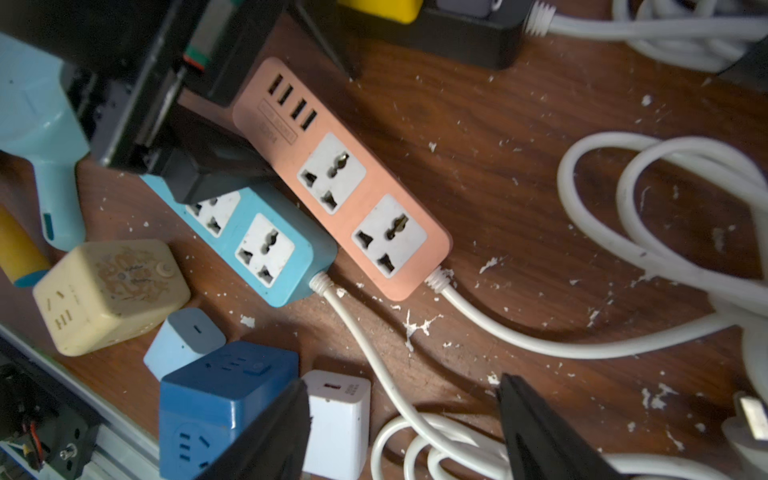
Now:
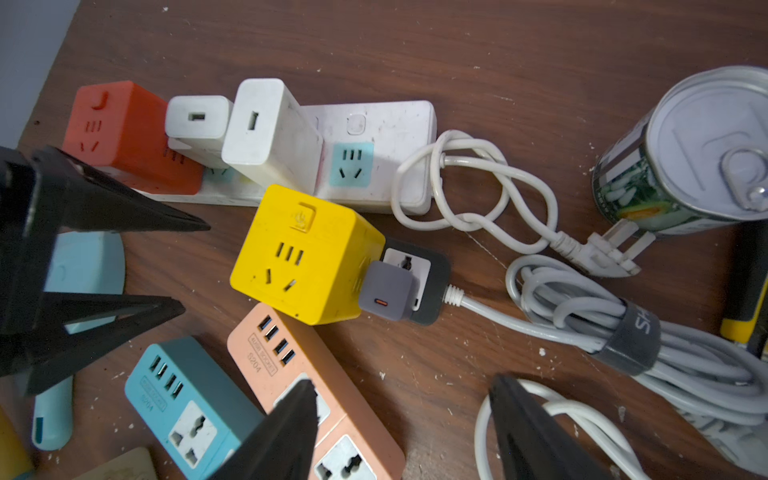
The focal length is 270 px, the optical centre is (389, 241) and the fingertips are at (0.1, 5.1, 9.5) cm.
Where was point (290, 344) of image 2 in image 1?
[310, 104]
